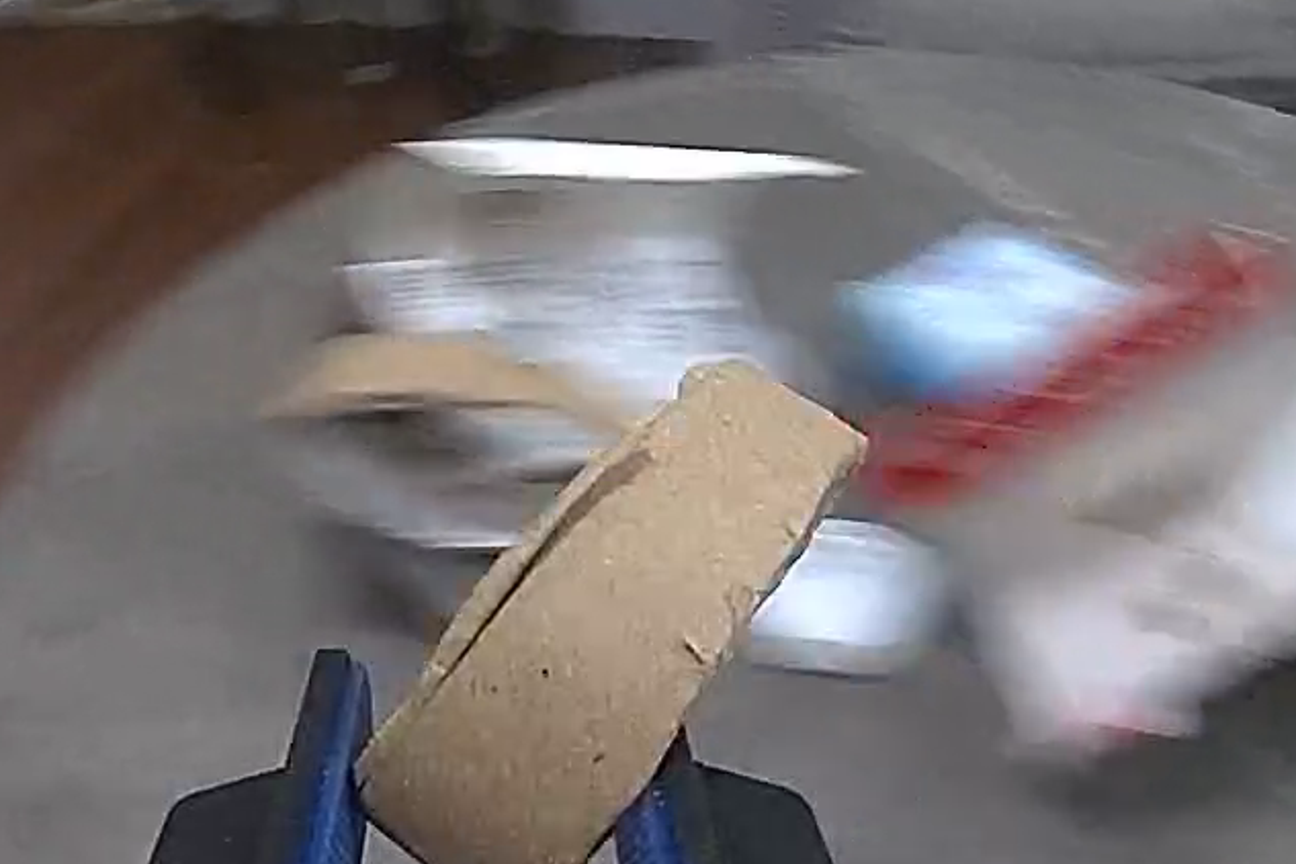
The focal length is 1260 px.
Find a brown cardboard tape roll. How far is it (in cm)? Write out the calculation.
Pixel: (586, 641)
Edge pixels: (502, 556), (697, 691)
Size in pixels = √((697 - 502)² + (691 - 556)²) = 237 px
Actual size ≈ 1.9 cm
Depth = focal length × actual size / size in pixels = 1260 × 1.9 / 237 = 10.1 cm
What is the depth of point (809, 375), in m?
0.281
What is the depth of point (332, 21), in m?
1.963
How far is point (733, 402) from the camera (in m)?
0.112
